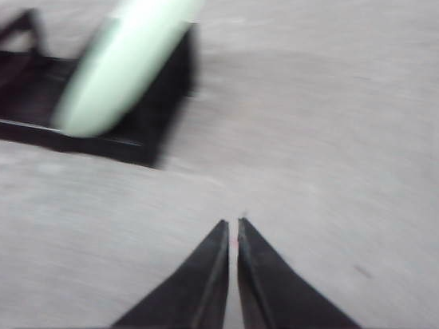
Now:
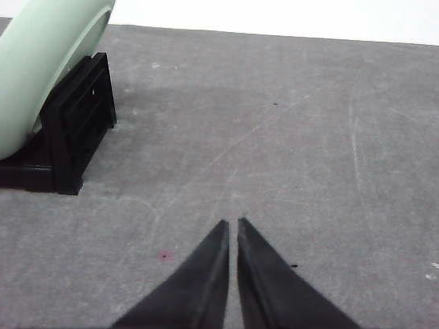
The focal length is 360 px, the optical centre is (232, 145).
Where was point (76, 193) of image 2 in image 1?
[159, 168]
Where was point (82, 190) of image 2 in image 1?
[164, 165]
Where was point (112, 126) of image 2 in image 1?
[193, 95]
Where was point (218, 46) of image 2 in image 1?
out of view
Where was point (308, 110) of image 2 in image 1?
[399, 89]
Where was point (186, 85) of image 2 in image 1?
[267, 49]
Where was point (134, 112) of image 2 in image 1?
[216, 79]
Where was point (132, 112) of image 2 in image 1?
[213, 80]
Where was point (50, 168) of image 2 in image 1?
[141, 144]
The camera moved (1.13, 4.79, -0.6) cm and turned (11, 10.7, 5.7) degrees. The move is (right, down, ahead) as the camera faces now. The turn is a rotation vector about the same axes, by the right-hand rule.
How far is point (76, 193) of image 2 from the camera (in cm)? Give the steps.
Same point in image 1: (159, 168)
Lens distortion: small
With the camera's turn undone = (159, 168) rotated by (-11, -10.7, -5.7) degrees = (88, 254)
Shift in y = 254 - 193 = 61 px
Pixels from centre = 254 - 145 = 109 px
Depth = (focal length * move down - pixels from centre * move ahead) / shift = (360 * 4.79 - 109 * (-0.6)) / 61 = (1724.4 - (-65.4)) / 61 = 1789.8 / 61 = 29.3 cm
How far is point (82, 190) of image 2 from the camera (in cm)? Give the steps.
Same point in image 1: (164, 165)
Lens distortion: small
With the camera's turn undone = (164, 165) rotated by (-11, -10.7, -5.7) degrees = (94, 250)
Shift in y = 250 - 190 = 60 px
Pixels from centre = 250 - 145 = 105 px
Depth = (focal length * move down - pixels from centre * move ahead) / shift = (360 * 4.79 - 105 * (-0.6)) / 60 = (1724.4 - (-63)) / 60 = 1787.4 / 60 = 29.8 cm
